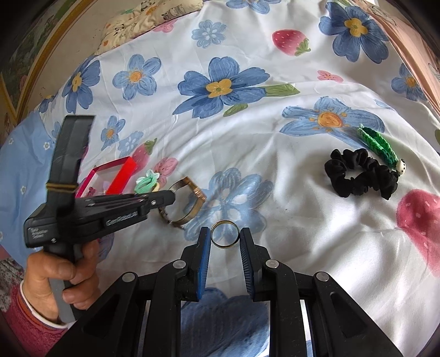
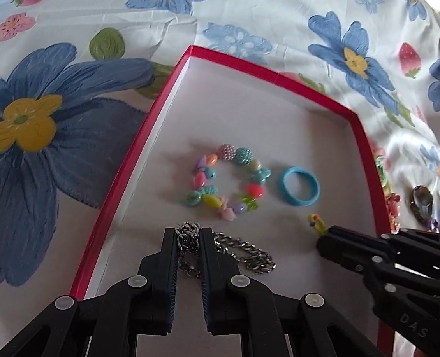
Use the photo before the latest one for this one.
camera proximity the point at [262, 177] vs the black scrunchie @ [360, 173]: black scrunchie @ [360, 173]
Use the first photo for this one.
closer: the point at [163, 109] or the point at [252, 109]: point at [252, 109]
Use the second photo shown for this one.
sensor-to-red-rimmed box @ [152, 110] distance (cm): 15
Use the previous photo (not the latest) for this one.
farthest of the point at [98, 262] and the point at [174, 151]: point at [174, 151]
